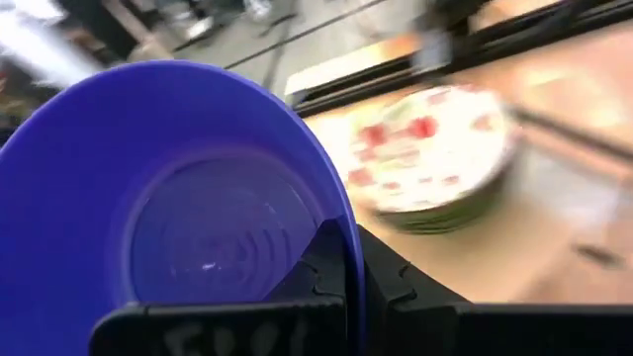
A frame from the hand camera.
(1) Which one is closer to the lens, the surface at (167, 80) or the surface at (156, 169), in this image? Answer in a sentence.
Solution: Pretty sure it's the surface at (167, 80).
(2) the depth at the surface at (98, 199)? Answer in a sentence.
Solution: It's 13.8 cm away.
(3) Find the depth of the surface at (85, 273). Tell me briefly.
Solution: Approximately 13.6 cm.
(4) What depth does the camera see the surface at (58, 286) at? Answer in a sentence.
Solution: It's roughly 12.8 cm from the lens.
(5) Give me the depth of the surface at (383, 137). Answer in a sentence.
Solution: It's 28.3 cm away.
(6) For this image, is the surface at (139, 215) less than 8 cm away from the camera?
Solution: No
